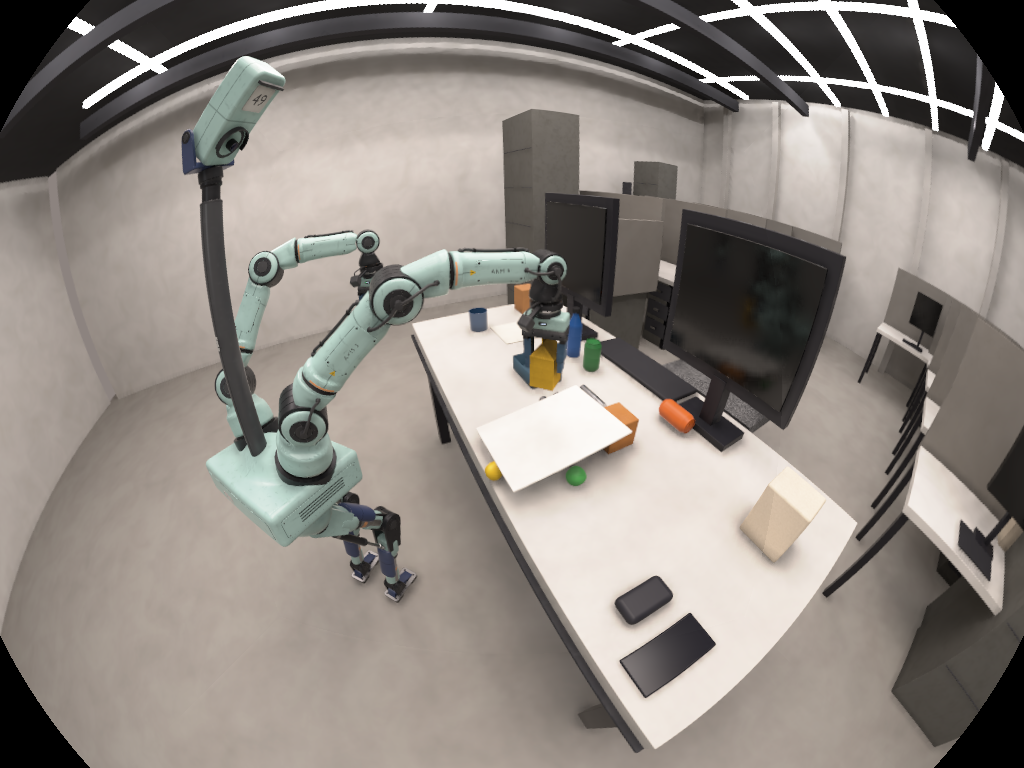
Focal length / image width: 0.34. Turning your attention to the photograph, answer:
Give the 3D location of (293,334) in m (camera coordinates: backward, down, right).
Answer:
(-3.412, -0.575, -2.537)

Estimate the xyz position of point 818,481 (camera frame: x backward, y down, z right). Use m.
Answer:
(-1.506, 0.619, 1.944)

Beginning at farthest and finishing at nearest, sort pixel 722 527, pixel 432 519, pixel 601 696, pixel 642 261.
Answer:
1. pixel 642 261
2. pixel 432 519
3. pixel 722 527
4. pixel 601 696

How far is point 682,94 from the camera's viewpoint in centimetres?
361.7

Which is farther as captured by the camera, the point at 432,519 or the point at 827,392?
the point at 827,392

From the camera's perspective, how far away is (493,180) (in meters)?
3.505

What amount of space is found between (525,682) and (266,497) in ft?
3.439

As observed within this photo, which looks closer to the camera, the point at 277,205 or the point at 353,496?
the point at 353,496

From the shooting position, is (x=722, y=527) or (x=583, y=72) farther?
(x=583, y=72)

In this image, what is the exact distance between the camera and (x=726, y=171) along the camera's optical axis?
3932mm

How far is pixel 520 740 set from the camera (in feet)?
2.308

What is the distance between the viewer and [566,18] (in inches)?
73.74

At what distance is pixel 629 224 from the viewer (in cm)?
208.3

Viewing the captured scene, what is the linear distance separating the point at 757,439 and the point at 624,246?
5.586ft

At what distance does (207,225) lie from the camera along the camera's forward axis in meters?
0.434

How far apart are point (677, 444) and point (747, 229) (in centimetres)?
61.1

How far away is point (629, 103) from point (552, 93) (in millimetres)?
1265

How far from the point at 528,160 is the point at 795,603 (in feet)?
9.916

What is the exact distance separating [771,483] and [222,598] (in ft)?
7.047

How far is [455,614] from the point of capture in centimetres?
114.0

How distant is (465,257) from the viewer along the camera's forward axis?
56.9cm

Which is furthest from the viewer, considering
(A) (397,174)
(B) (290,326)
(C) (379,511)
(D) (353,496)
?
(B) (290,326)

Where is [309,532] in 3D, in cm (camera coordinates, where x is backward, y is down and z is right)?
(-71.2, 37.7, -51.4)
